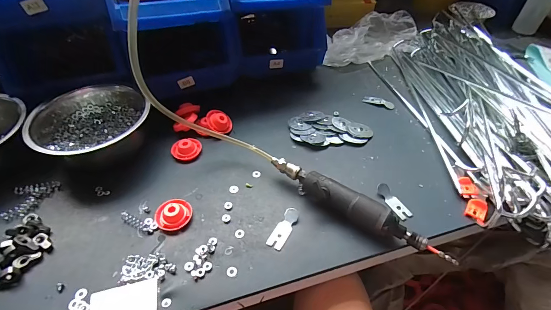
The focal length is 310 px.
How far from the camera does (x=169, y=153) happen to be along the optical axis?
20.68 inches

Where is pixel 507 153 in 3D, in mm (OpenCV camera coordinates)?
(358, -2, 470)

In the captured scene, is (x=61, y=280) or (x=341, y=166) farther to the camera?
(x=341, y=166)

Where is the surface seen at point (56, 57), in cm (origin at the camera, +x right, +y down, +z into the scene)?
(-41.7, -18.5, 58.1)

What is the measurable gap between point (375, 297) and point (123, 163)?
513mm

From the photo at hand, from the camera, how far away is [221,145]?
0.536m

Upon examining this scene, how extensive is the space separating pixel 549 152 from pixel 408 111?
236 mm

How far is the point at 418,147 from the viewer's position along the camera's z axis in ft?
1.793

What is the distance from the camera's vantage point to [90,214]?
44.2cm

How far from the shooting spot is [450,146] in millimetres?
539

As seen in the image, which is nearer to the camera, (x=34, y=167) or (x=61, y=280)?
(x=61, y=280)

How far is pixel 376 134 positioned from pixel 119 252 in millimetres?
459

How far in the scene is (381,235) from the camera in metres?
0.407

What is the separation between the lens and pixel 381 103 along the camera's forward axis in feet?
2.080

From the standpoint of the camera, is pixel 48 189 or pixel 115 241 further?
pixel 48 189

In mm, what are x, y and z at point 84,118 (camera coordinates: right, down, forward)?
(-340, -65, 545)

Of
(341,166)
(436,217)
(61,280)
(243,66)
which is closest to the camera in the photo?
(61,280)

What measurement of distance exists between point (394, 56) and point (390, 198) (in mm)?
444

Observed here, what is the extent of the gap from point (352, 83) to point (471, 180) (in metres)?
0.319

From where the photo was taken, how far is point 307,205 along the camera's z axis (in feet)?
1.494

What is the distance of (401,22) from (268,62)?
17.20 inches

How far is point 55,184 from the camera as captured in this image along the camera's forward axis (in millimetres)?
472

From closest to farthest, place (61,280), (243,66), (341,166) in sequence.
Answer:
(61,280) < (341,166) < (243,66)
